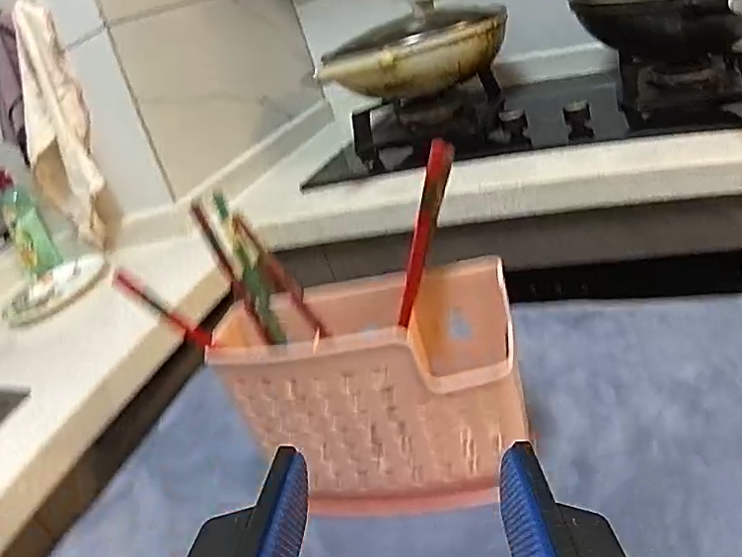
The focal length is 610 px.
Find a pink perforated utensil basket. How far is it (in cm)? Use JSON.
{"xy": [396, 418], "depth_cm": 37.0}
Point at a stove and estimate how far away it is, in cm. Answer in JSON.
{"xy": [636, 102], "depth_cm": 83.8}
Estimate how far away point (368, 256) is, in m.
0.84
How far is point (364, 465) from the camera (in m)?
0.40
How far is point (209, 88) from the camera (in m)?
0.98
